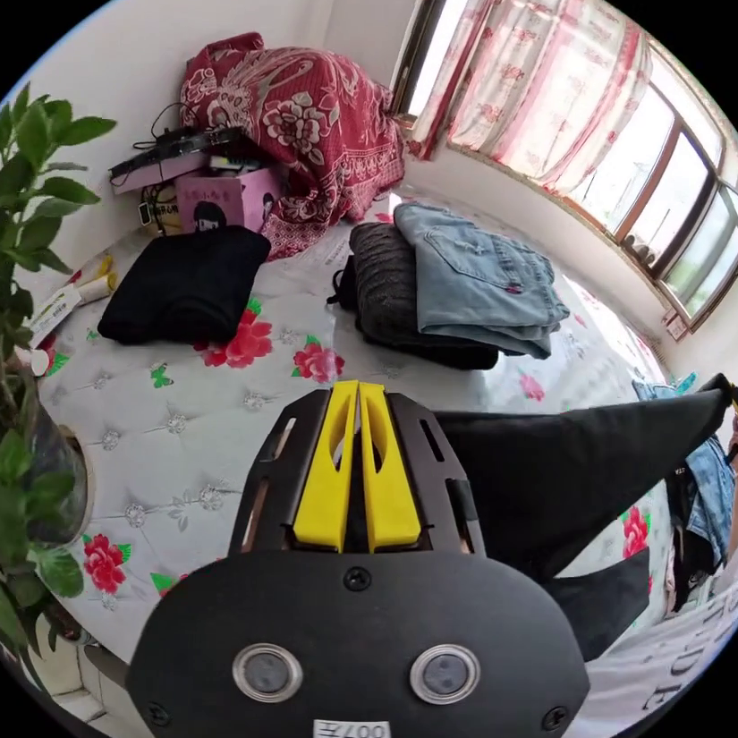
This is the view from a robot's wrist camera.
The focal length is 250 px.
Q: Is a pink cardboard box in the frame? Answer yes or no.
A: yes
